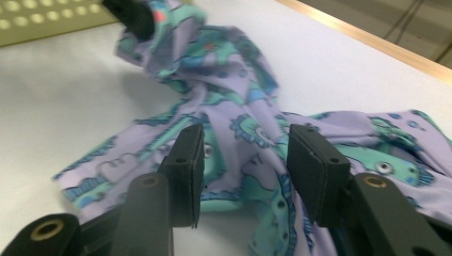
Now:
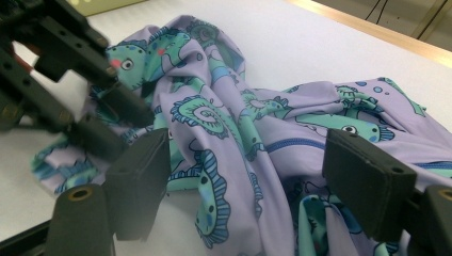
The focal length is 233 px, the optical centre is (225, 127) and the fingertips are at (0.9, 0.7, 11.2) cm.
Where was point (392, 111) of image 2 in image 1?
[430, 150]
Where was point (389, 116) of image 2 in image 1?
[427, 156]
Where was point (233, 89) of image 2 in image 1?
[268, 113]
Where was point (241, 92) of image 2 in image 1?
[274, 117]
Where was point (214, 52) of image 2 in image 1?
[250, 74]
